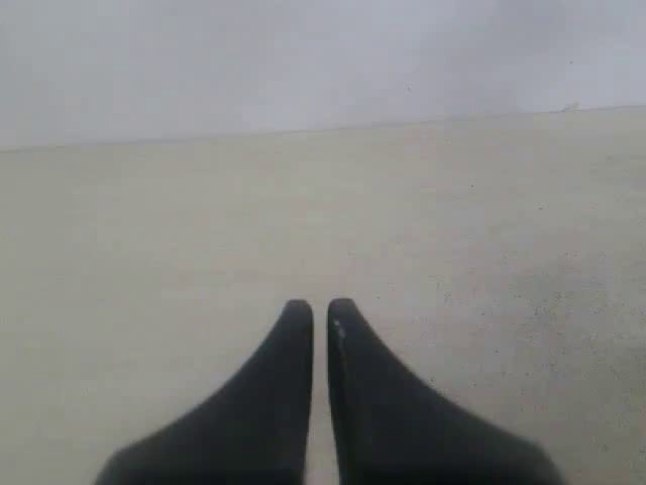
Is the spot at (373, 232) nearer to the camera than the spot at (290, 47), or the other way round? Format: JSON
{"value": "spot at (373, 232)"}
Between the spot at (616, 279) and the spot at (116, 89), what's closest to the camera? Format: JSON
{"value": "spot at (616, 279)"}
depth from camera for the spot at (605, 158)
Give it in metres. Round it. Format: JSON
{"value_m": 0.54}
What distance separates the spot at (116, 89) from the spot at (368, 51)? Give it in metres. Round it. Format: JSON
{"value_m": 0.28}
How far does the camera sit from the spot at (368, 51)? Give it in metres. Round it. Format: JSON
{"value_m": 0.53}
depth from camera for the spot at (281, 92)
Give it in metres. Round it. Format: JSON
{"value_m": 0.56}
